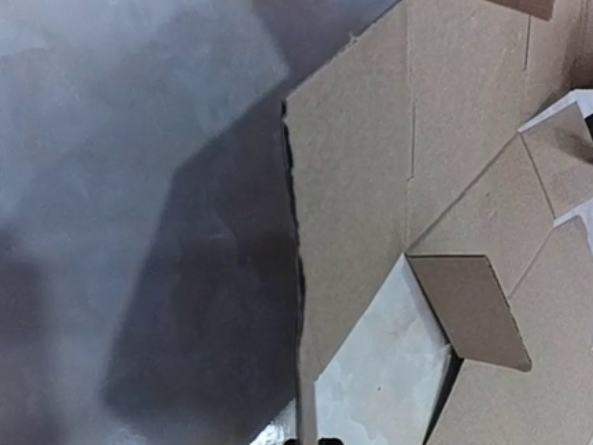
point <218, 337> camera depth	127 mm.
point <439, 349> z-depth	201 mm.
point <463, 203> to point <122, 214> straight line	153 mm.
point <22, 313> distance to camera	93 mm.
